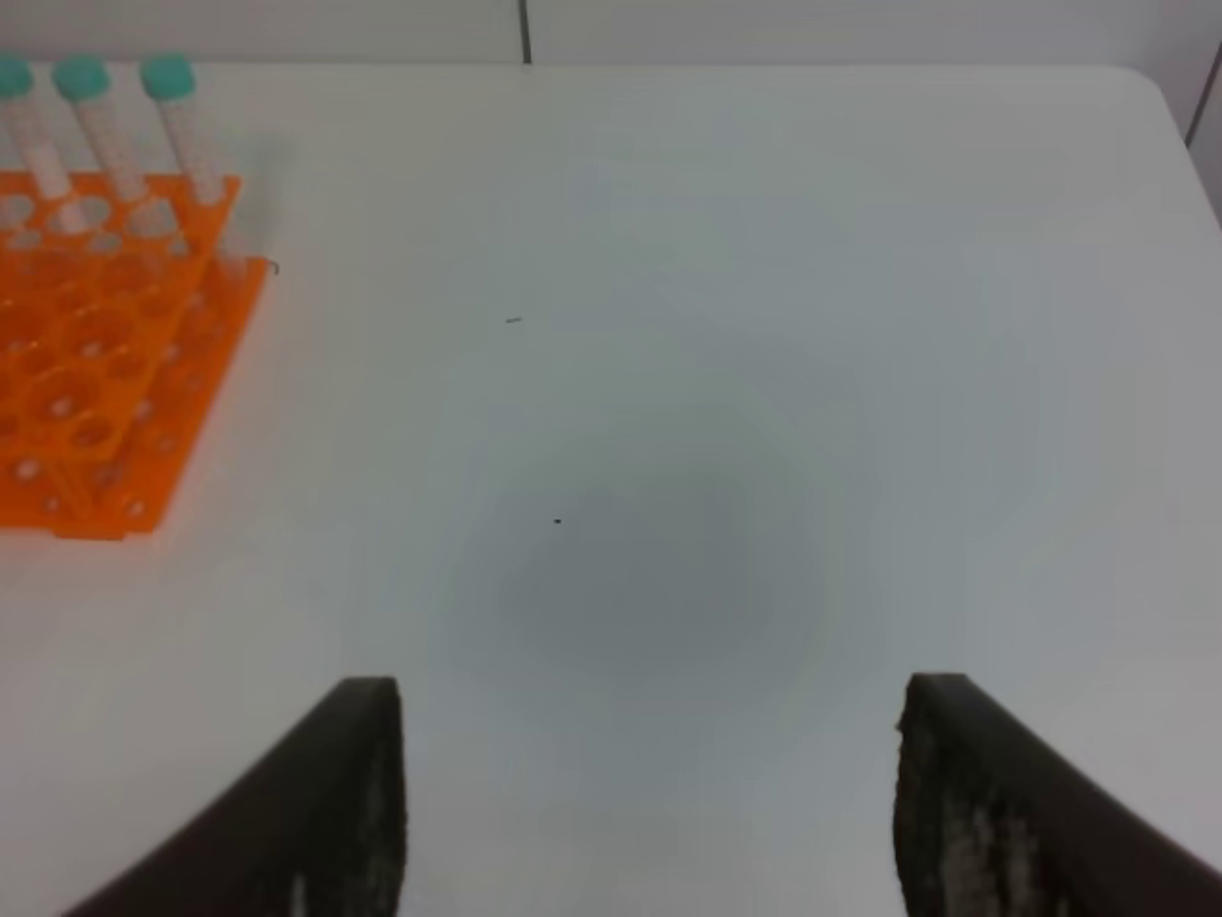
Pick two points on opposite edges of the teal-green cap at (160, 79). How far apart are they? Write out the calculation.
True size ≈ 2.0 cm
Edges: (142, 83), (192, 73)
Size in the image = sqrt((192 - 142)^2 + (83 - 73)^2) = 51 px
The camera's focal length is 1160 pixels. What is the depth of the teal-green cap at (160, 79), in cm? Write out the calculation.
Distance = focal length * true size / size in the image = 1160 * 2.0 / 51 = 45.5 cm
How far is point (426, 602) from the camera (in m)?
0.437
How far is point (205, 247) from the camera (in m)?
0.491
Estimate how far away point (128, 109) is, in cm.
65.4
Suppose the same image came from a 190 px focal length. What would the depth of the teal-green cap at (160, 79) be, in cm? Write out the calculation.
Distance = focal length * true size / size in the image = 190 * 2.0 / 51 = 7.5 cm
